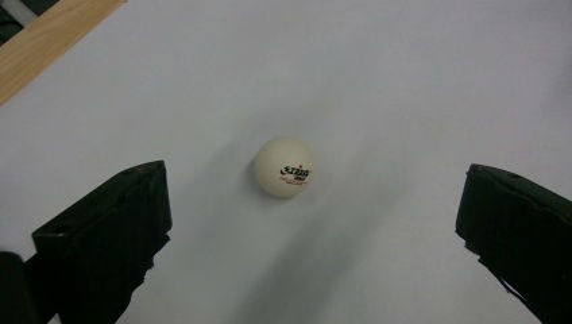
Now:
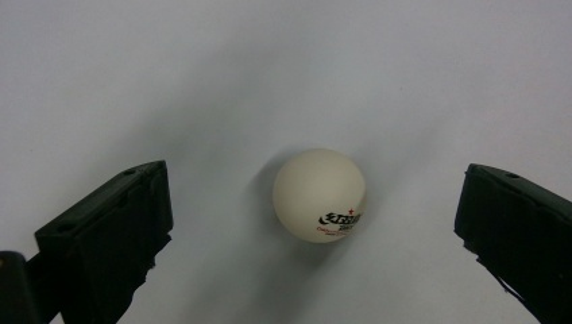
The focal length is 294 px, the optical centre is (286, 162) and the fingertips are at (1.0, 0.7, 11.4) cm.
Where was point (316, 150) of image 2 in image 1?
[281, 138]
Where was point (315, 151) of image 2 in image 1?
[282, 137]
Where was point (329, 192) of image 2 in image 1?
[287, 157]
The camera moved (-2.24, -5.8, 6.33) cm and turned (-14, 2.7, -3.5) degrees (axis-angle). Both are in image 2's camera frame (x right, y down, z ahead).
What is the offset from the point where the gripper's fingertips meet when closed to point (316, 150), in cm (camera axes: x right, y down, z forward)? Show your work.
Match in image 1: (281, 138)
Lens distortion: small
Corrected for the turn = (281, 138) rotated by (14, -2.7, 3.5) degrees = (270, 62)
Parallax in y = 62 − 150 = -88 px
Pixels from centre = 62 − 162 = -100 px
Depth = (focal length × move down − pixels from centre × move ahead) ÷ parallax = (294 × (-5.8) − (-100) × 6.33) ÷ (-88) = (-1705.2 − (-633)) ÷ (-88) = -1072.2 ÷ (-88) = 12.2 cm
Right of the camera = (x − centre x) × depth ÷ focal length = (316 − 286) × 12.2 ÷ 294 = 1.2 cm
Down from the camera = (y − centre y) × depth ÷ focal length = (150 − 162) × 12.2 ÷ 294 = -0.5 cm
From the fingertips = (right, down, depth) − fingertips = (1.2, -0.5, 12.2) − (1.0, 0.7, 11.4) = (0.2, -1.2, 0.8) cm
Between the fingers? maybe
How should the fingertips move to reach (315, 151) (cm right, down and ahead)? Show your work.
Match in image 1: (282, 137)
Lens distortion: small
Corrected for the turn = (282, 137) rotated by (14, -2.7, 3.5) degrees = (271, 61)
Parallax in y = 61 − 151 = -90 px
Pixels from centre = 61 − 162 = -101 px
Depth = (focal length × move down − pixels from centre × move ahead) ÷ parallax = (294 × (-5.8) − (-101) × 6.33) ÷ (-90) = (-1705.2 − (-639.33)) ÷ (-90) = -1065.87 ÷ (-90) = 11.8 cm
Right of the camera = (x − centre x) × depth ÷ focal length = (315 − 286) × 11.8 ÷ 294 = 1.2 cm
Down from the camera = (y − centre y) × depth ÷ focal length = (151 − 162) × 11.8 ÷ 294 = -0.4 cm
From the fingertips = (right, down, depth) − fingertips = (1.2, -0.4, 11.8) − (1.0, 0.7, 11.4) = (0.2, -1.1, 0.4) cm
Between the fingers? maybe
